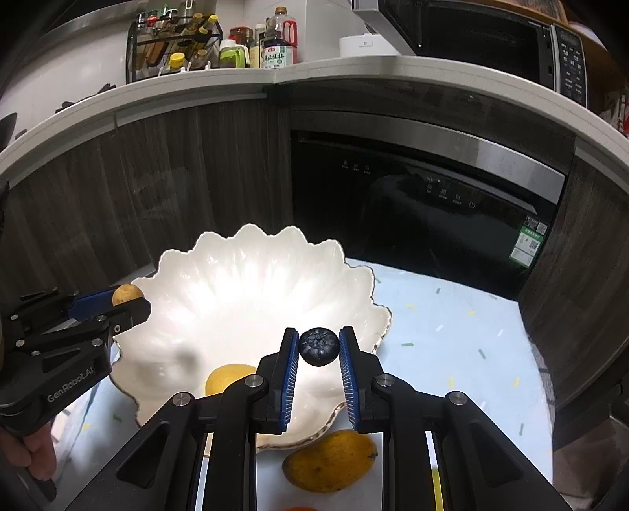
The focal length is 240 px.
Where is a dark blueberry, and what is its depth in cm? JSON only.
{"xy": [319, 344], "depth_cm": 11.2}
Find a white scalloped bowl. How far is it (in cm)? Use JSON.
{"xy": [223, 300], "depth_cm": 29.9}
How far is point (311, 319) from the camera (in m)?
0.282
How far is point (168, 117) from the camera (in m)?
0.332
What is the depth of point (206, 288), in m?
0.296
